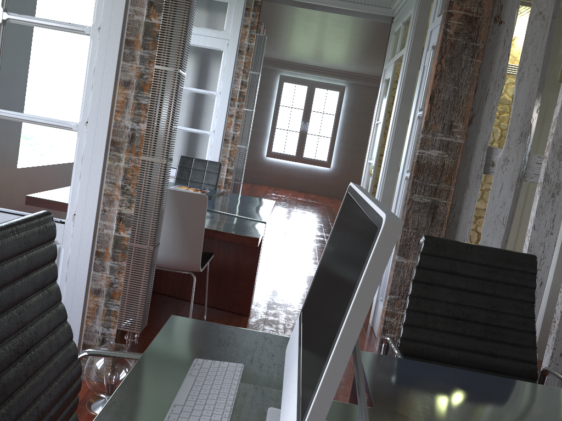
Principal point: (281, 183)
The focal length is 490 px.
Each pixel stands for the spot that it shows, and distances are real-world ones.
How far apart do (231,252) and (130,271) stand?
4.13 ft

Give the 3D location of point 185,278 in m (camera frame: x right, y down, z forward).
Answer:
(-0.68, 0.68, 3.49)

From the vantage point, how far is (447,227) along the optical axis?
81.8 inches

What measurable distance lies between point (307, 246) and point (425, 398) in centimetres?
476

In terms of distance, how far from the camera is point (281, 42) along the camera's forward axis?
30.3 ft

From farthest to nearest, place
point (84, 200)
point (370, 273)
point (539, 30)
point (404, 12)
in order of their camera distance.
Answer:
point (404, 12), point (84, 200), point (539, 30), point (370, 273)

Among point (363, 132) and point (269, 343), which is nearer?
point (269, 343)

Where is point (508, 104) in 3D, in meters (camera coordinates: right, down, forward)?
(2.54, -0.88, 5.43)

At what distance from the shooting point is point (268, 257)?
5.10 m

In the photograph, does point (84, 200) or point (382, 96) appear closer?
point (84, 200)

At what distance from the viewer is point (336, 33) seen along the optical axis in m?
7.69

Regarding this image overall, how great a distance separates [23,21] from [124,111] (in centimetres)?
60

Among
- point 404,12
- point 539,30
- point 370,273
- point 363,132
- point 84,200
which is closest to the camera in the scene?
point 370,273

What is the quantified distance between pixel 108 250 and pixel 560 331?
2020mm

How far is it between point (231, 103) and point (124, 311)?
3.36 meters

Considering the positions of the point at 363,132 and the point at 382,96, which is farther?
the point at 363,132

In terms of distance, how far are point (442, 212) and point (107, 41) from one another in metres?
1.62

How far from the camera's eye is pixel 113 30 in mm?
2127

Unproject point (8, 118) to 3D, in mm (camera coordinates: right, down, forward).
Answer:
(-1236, -296, 2205)

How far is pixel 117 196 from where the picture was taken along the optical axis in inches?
86.0

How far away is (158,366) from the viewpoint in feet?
3.59

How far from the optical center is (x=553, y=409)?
4.01 ft

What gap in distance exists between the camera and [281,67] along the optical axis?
11552mm
